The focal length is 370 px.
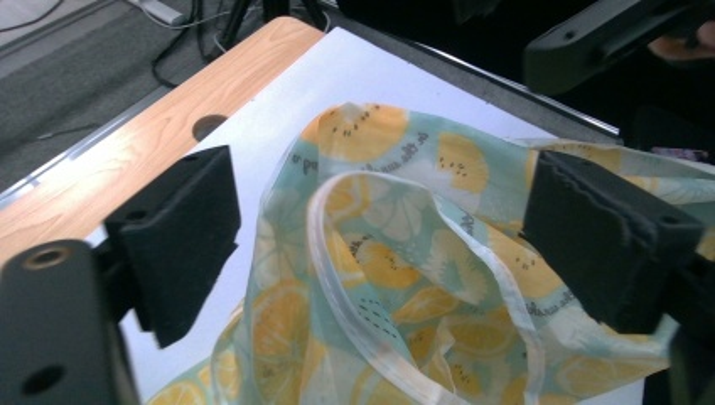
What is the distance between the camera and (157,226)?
0.068m

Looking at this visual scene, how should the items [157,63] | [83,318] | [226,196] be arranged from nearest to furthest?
[83,318], [226,196], [157,63]

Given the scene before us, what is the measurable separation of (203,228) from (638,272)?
8.7cm

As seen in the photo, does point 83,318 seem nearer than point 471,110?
Yes

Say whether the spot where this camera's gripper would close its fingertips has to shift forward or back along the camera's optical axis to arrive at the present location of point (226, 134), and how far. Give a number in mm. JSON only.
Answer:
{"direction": "forward", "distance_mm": 303}

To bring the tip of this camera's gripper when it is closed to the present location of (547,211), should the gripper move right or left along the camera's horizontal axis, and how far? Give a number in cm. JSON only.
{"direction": "right", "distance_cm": 4.1}

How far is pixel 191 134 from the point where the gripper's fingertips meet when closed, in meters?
0.386

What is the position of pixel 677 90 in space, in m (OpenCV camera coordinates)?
(0.856, -0.302, 0.974)

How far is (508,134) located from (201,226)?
46.6 centimetres

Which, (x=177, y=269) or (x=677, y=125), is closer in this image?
(x=177, y=269)

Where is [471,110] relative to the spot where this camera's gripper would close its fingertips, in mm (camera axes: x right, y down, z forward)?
(148, -119, 382)

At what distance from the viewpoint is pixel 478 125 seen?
0.477 metres

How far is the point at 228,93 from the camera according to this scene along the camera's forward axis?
47.1cm

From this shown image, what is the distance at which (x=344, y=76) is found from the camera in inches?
19.29

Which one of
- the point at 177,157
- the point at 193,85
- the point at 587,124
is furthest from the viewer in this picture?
the point at 587,124

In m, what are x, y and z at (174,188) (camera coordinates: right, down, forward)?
(-0.039, -0.003, 0.078)

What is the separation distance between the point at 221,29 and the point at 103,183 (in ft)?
4.184

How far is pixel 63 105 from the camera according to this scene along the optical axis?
1153mm

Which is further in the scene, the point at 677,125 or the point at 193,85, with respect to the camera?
the point at 677,125

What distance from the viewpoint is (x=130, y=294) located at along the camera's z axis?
0.228 feet

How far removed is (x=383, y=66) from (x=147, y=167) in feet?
1.069

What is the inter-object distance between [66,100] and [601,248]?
1509 mm

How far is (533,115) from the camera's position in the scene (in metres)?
1.239

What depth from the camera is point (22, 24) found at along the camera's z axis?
4.266 ft

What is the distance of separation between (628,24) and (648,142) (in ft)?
3.253

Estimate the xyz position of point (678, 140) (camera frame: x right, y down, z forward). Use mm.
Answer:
(798, -154, 902)

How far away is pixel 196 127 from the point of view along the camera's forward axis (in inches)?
17.15
